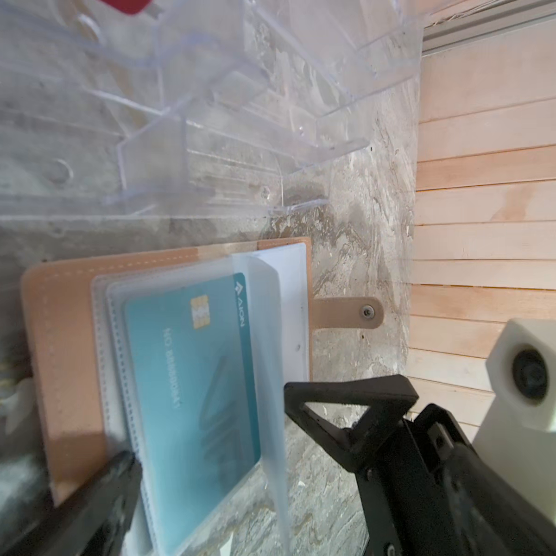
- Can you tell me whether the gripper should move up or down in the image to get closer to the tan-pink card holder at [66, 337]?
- up
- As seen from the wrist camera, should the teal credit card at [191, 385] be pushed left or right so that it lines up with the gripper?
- right
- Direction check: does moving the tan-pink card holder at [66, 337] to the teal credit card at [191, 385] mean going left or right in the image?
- right
